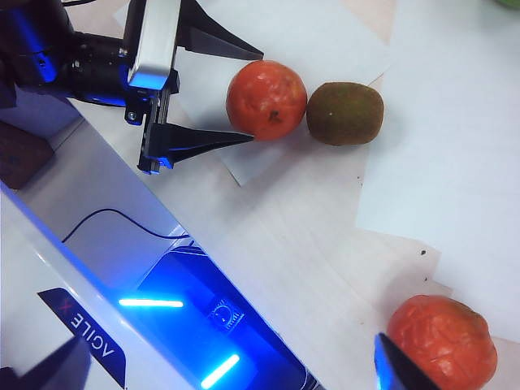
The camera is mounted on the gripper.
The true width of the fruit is 0.075 metres.
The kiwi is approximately 0.070 metres in width.
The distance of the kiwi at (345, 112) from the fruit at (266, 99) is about 0.073 metres.
